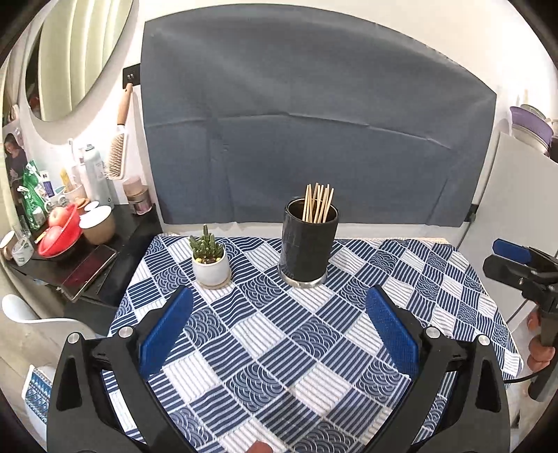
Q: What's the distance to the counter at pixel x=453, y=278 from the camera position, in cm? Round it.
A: It's roughly 46 centimetres from the lens.
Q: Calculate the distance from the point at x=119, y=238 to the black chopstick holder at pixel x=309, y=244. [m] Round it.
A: I'd say 0.46 metres.
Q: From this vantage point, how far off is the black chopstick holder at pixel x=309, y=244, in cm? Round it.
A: 39 centimetres, roughly.
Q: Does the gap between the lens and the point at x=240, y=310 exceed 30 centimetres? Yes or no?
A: Yes
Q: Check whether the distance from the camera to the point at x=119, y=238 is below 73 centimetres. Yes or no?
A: Yes
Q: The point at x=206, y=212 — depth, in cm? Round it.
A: Maybe 60 centimetres.
